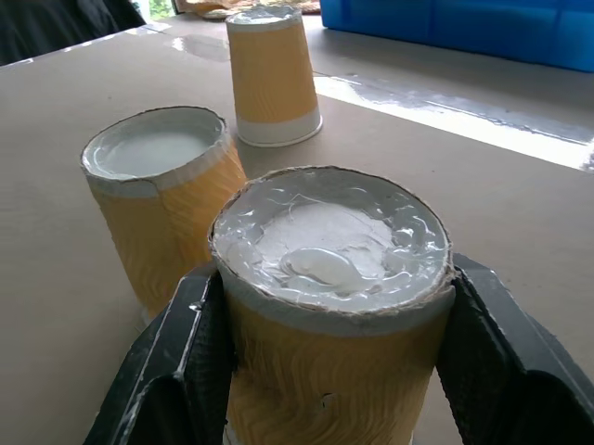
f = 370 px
Which is further into the scene, the surface at (315,252) or the surface at (182,265)?
The surface at (182,265).

Let me know the depth of the surface at (21,262). Report lengths in m.
Around 0.215 m.

does the surface at (342,424) sit closer to the lens than the surface at (565,148) does
Yes.

When you look at this picture and think about how far things are from the camera, which would you say is nearer, the surface at (19,270) or the surface at (228,251)?
The surface at (228,251).

